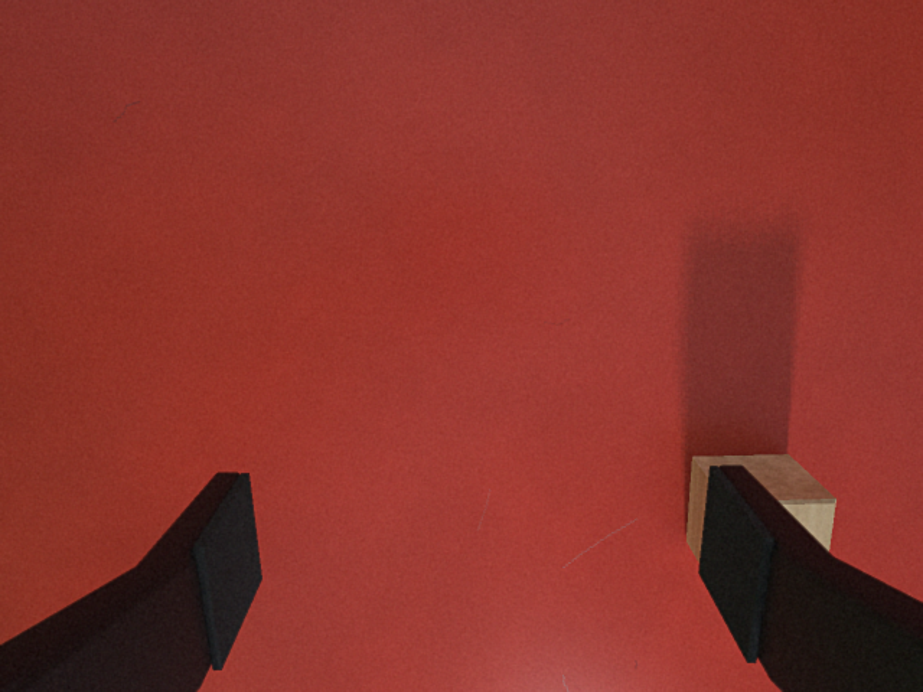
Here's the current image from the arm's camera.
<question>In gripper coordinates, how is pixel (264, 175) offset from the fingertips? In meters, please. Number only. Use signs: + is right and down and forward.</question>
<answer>-0.065, -0.051, 0.117</answer>
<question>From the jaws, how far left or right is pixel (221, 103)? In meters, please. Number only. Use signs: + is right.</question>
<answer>-0.076</answer>
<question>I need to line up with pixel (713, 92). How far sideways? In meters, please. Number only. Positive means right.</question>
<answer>0.073</answer>
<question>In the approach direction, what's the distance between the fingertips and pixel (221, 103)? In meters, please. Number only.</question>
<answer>0.117</answer>
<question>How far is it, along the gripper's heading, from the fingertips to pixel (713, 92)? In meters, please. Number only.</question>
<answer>0.116</answer>
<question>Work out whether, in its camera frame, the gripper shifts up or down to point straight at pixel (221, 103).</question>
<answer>up</answer>
